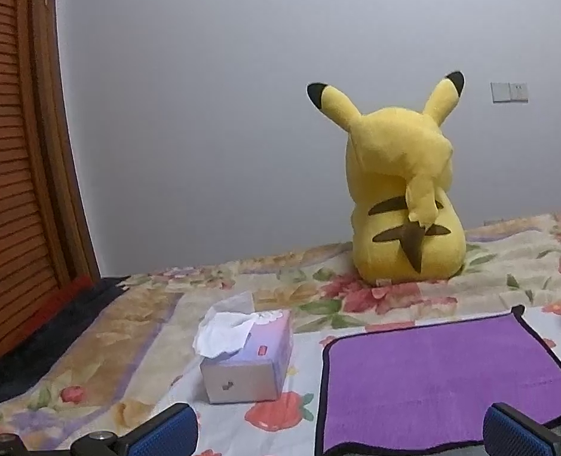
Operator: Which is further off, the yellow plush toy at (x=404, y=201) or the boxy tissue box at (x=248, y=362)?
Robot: yellow plush toy
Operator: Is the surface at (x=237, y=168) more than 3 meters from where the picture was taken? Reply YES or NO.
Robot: NO.
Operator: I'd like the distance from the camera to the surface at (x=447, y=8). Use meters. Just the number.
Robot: 1.647
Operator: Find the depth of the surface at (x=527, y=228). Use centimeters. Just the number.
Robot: 102.5
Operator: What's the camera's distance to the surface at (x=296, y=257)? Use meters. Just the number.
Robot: 1.144
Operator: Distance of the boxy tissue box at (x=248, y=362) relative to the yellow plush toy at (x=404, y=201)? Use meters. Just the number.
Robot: 0.490
